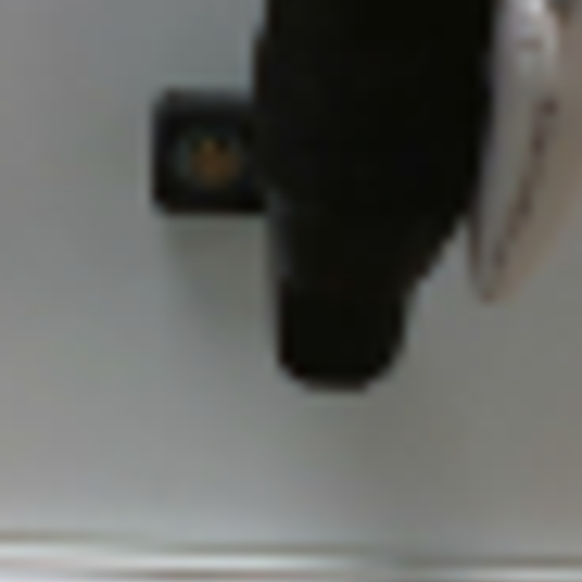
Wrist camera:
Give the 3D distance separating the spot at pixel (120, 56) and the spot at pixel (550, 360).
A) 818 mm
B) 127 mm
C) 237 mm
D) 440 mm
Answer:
B
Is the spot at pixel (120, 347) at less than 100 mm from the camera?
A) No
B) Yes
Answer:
A
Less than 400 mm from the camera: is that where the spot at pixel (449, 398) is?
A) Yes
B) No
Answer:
A
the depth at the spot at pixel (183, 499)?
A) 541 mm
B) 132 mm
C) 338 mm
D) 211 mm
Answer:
C
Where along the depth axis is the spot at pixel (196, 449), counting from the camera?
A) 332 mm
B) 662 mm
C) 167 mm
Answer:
A
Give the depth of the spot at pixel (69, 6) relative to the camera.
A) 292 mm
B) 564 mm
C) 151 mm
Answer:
A
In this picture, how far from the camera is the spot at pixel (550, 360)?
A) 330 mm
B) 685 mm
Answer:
A
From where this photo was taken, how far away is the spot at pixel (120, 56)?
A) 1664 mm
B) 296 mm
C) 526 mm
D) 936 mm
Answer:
B
